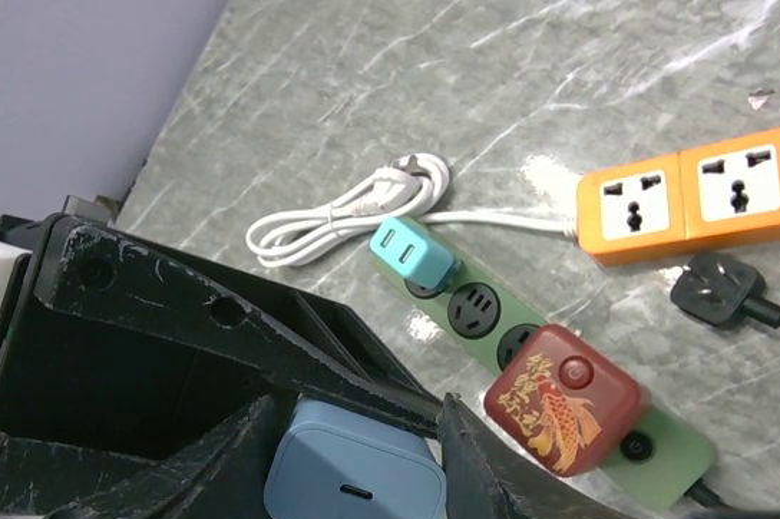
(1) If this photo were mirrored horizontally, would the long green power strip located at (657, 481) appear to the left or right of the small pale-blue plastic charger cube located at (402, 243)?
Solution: left
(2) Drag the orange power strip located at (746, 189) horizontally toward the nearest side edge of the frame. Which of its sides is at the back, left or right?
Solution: left
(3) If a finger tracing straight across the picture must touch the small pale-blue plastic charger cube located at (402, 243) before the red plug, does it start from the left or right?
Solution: left
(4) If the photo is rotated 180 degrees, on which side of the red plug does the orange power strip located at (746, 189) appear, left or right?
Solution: left
